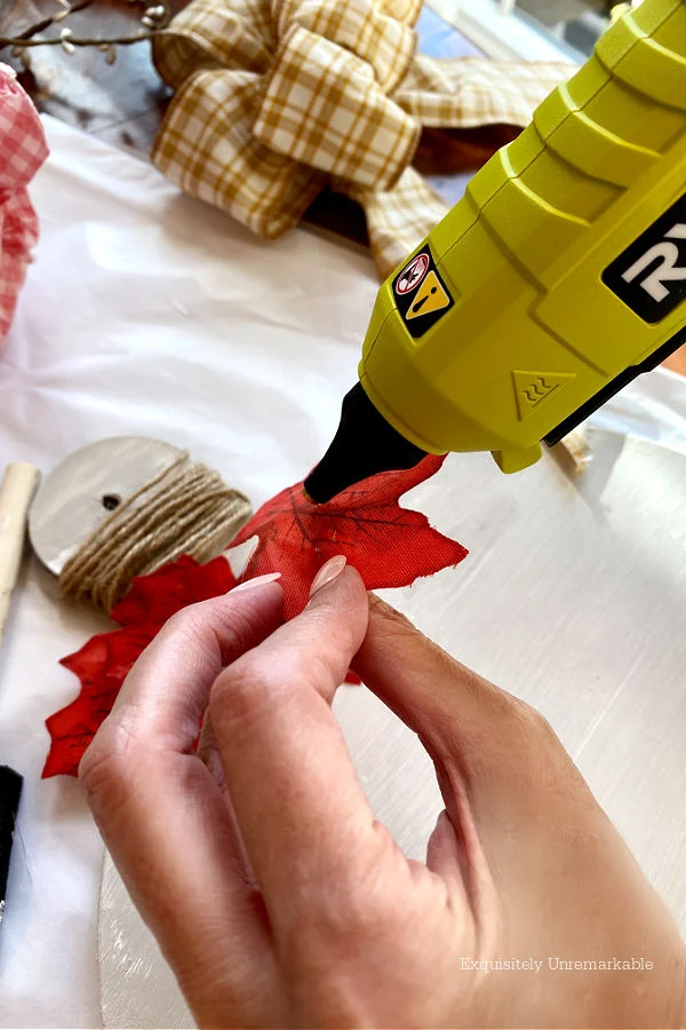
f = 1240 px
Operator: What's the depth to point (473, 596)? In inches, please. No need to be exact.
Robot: 17
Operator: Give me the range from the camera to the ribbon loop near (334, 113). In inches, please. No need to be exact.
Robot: 20
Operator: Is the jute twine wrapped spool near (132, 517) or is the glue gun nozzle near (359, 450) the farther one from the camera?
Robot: jute twine wrapped spool
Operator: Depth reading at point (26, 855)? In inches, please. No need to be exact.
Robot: 15
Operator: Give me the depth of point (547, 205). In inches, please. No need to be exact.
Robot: 11
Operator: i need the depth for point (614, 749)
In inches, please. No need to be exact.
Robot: 16
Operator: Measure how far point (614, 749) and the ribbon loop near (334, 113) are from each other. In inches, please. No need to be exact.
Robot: 11
